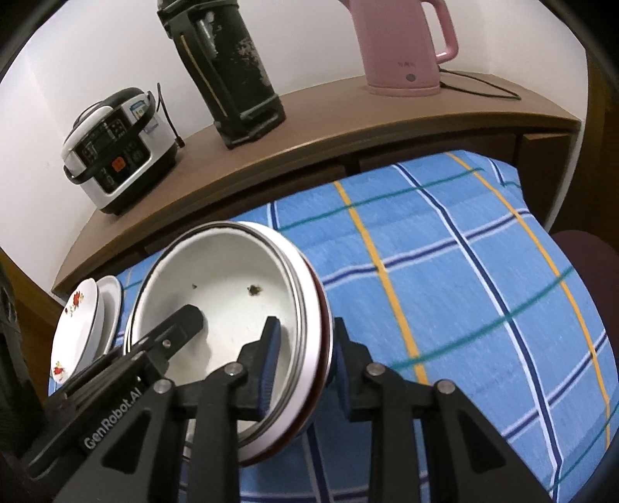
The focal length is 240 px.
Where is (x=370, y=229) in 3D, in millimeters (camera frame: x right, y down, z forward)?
(59, -31, 200)

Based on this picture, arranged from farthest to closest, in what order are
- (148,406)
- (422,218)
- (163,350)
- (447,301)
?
(422,218)
(447,301)
(163,350)
(148,406)

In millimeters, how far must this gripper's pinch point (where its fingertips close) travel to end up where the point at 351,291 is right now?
58

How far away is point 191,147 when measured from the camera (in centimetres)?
42.4

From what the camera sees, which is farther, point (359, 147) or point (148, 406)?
point (359, 147)

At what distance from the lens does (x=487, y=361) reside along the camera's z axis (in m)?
0.110

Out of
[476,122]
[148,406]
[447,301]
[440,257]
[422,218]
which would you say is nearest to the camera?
[148,406]

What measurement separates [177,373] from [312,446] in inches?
3.74

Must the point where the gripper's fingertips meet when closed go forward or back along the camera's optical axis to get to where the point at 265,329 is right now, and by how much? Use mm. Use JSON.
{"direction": "back", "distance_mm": 24}

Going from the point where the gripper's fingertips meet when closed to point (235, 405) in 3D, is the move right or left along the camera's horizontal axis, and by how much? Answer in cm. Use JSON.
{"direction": "left", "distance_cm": 2.2}

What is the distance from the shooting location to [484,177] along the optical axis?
194 mm

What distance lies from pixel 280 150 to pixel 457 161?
8.52 inches

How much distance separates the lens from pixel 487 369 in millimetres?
106

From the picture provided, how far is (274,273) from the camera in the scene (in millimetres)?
123

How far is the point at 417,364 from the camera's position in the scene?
0.127 meters

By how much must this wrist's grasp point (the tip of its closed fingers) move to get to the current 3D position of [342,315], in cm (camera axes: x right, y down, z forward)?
(2.7, -0.1, 3.4)

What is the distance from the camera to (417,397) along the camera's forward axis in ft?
0.217

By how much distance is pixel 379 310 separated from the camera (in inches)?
6.20

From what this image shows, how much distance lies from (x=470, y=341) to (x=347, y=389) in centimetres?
10.9

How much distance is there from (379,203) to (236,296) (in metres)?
0.159

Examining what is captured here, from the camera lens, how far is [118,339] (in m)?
0.214

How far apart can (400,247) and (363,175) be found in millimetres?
113

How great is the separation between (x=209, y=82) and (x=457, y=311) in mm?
360

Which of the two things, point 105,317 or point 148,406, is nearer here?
point 148,406

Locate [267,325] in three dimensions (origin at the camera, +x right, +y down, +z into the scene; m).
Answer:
(-0.016, 0.029, 0.109)

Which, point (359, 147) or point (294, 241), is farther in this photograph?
point (359, 147)

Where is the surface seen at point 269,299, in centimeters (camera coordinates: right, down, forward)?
(-1.8, 2.0, 13.2)
